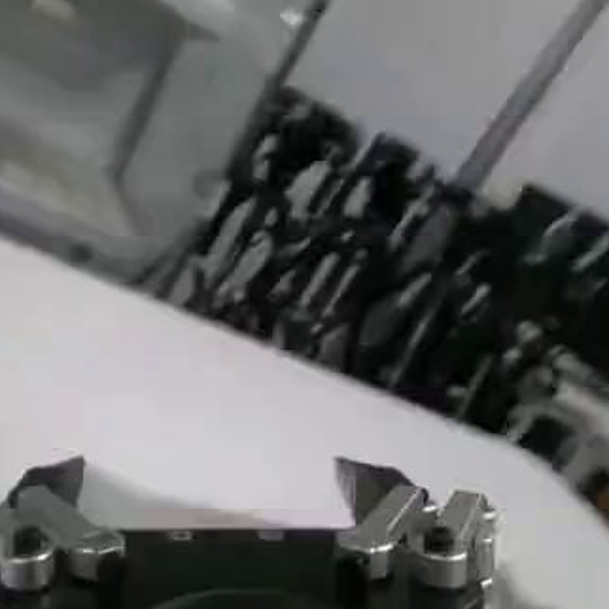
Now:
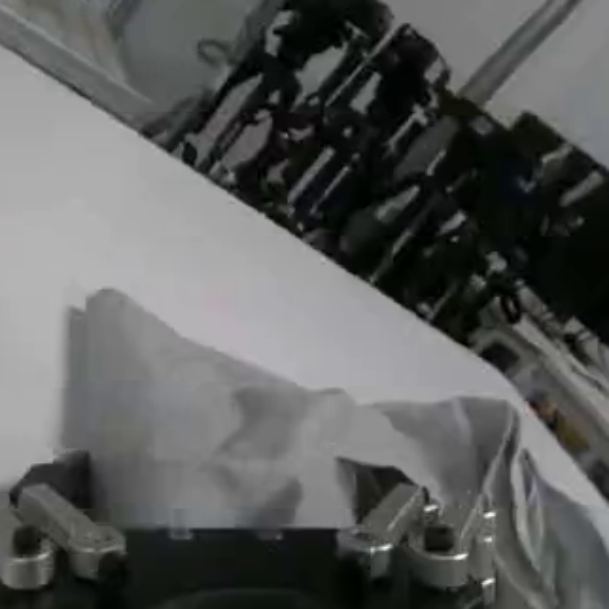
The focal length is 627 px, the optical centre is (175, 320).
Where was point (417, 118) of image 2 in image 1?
[415, 210]
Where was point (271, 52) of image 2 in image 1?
[261, 176]
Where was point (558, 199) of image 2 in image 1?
[570, 266]
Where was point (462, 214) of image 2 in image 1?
[485, 287]
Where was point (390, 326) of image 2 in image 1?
[397, 430]
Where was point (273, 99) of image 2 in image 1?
[269, 217]
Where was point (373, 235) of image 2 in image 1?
[393, 325]
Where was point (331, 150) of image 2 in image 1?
[334, 254]
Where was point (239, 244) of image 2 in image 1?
[228, 378]
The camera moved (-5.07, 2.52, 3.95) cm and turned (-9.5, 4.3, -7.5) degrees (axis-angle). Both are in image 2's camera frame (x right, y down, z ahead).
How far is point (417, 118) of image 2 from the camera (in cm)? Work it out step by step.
Match in image 1: (415, 210)
Lens distortion: small
With the camera's turn undone = (415, 210) rotated by (9.5, -4.3, 7.5) degrees = (390, 134)
Disparity in x = 390 - 417 = -27 px
Pixels from centre = 390 - 175 = 215 px
Depth = (focal length · move right - pixels from centre · move ahead) / disparity = (627 · (-5.07) - 215 · 3.95) / (-27) = (-3178.89 - 849.25) / (-27) = -4028.14 / (-27) = 149.2 cm
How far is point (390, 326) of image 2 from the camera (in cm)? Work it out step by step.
Match in image 1: (397, 430)
Lens distortion: small
With the camera's turn undone = (397, 430) rotated by (9.5, -4.3, 7.5) degrees = (333, 348)
Disparity in x = 333 - 390 = -57 px
Pixels from centre = 333 - 175 = 158 px
Depth = (focal length · move right - pixels from centre · move ahead) / disparity = (627 · (-5.07) - 158 · 3.95) / (-57) = (-3178.89 - 624.1) / (-57) = -3802.99 / (-57) = 66.7 cm
